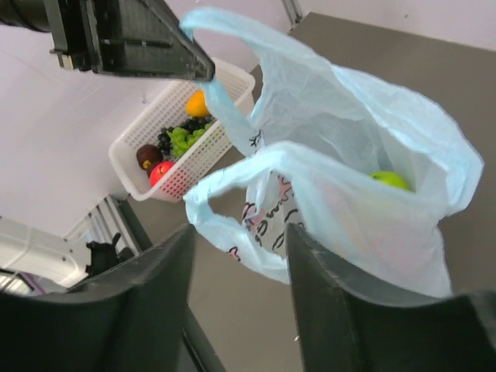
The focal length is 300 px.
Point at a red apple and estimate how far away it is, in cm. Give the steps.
Pixel: (163, 172)
Endpoints: (149, 181), (169, 161)
Apparent span = √((169 − 149)² + (181 − 161)²) = 28 px
True span ≈ 6.2 cm
Distance = focal length × true span / apparent span = 300 × 6.2 / 28 = 66.4 cm
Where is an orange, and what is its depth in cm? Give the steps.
Pixel: (197, 103)
Endpoints: (192, 94), (199, 117)
Apparent span = √((199 − 192)² + (117 − 94)²) = 24 px
True span ≈ 5.9 cm
Distance = focal length × true span / apparent span = 300 × 5.9 / 24 = 73.8 cm
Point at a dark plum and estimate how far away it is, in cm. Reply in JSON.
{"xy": [148, 156], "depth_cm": 74.8}
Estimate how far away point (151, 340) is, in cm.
7.7
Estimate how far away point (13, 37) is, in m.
0.567
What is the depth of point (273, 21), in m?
0.842
